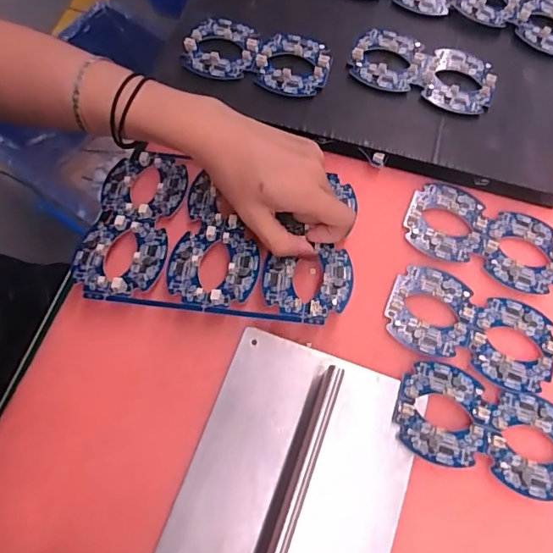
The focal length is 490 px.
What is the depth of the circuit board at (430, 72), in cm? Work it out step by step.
Edge pixels: (353, 49), (493, 94)
Physical span ≈ 13.2 cm
Span in pixels = √((493 - 353)² + (94 - 49)²) = 147 px
Distance from the camera = focal length × physical span / span in pixels = 490 × 13.2 / 147 = 44.0 cm
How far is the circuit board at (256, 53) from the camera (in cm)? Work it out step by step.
Edge pixels: (182, 42), (328, 75)
Physical span ≈ 13.4 cm
Span in pixels = √((328 - 182)² + (75 - 42)²) = 150 px
Distance from the camera = focal length × physical span / span in pixels = 490 × 13.4 / 150 = 43.8 cm
